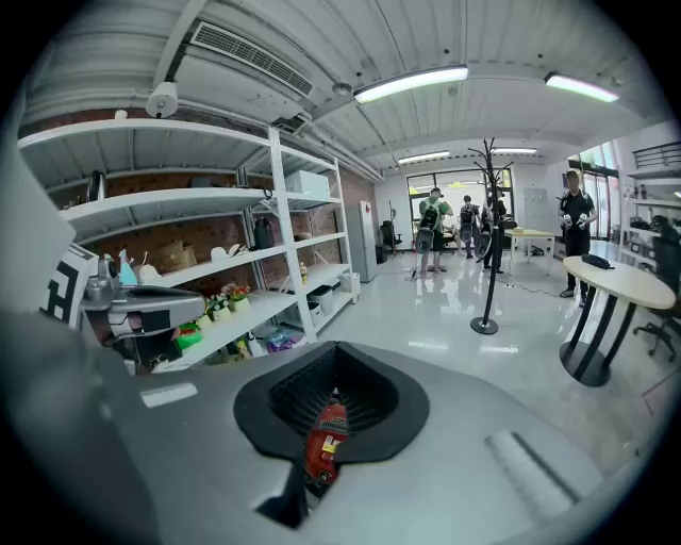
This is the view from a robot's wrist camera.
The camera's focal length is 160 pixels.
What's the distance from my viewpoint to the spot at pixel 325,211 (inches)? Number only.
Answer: 106.0
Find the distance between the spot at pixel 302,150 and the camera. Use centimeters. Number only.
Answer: 221.3
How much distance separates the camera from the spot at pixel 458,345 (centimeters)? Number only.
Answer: 109.9
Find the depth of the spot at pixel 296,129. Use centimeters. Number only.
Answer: 174.8
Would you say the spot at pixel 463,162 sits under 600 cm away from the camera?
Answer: yes
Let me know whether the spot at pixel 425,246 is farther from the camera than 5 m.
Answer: no
